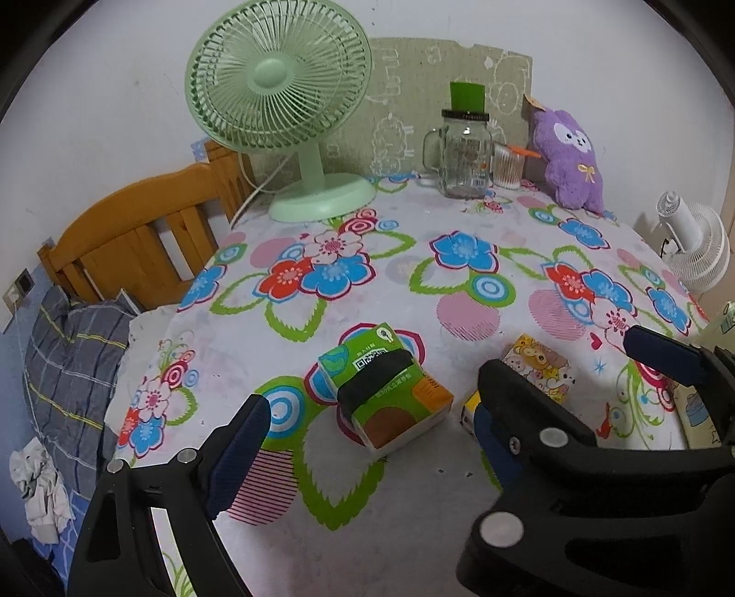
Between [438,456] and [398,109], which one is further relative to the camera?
[398,109]

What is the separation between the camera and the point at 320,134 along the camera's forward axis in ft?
0.903

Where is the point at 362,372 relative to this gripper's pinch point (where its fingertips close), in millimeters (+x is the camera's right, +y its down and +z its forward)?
(-4, -5, 30)

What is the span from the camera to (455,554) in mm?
103

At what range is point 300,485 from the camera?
0.139m

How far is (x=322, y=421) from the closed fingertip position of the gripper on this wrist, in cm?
5.5

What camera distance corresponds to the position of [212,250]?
55.3 centimetres

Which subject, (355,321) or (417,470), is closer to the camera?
(417,470)

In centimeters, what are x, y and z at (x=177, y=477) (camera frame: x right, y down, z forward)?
(-5.6, 4.6, 5.9)

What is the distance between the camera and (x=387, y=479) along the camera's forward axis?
139 millimetres

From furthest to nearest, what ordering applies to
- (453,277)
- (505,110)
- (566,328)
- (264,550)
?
(505,110)
(453,277)
(566,328)
(264,550)

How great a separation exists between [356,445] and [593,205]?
531mm

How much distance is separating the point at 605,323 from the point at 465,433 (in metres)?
0.180

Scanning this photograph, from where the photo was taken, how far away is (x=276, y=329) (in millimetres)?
227

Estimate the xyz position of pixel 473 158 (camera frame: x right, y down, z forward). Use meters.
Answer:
(0.148, -0.232, 0.338)

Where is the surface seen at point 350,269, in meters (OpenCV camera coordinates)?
(-0.020, -0.050, 0.276)

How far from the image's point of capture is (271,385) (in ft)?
0.621

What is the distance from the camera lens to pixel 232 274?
293mm

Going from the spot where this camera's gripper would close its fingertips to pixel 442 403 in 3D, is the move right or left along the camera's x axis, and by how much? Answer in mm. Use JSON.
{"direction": "right", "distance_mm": 39}

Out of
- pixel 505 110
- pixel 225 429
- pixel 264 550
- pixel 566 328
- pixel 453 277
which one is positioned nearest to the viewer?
pixel 225 429

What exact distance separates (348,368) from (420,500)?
87 mm

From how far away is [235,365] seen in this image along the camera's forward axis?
0.203 meters

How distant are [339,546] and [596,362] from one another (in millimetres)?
222

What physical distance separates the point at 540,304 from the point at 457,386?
120 millimetres

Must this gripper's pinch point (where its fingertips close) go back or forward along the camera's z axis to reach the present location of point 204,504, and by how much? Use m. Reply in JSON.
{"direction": "back", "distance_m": 0.073}

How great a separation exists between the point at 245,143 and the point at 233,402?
0.916ft

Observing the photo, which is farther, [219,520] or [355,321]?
[355,321]
